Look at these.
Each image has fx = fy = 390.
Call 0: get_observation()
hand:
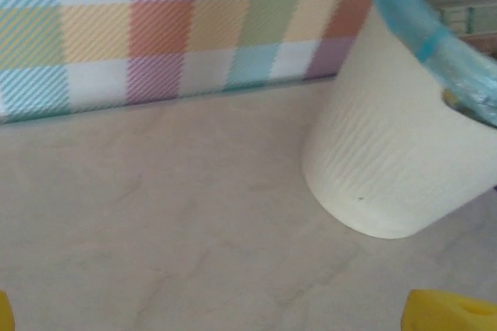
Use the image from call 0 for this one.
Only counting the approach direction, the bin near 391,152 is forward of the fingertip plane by 33 centimetres.
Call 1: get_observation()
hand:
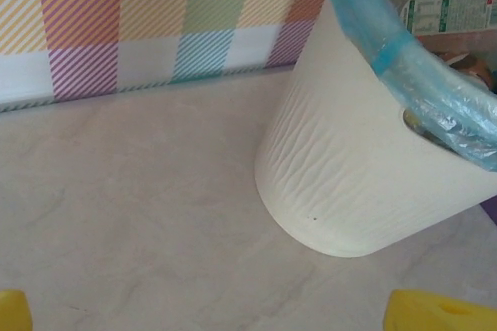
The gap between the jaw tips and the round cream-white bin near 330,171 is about 31 centimetres.
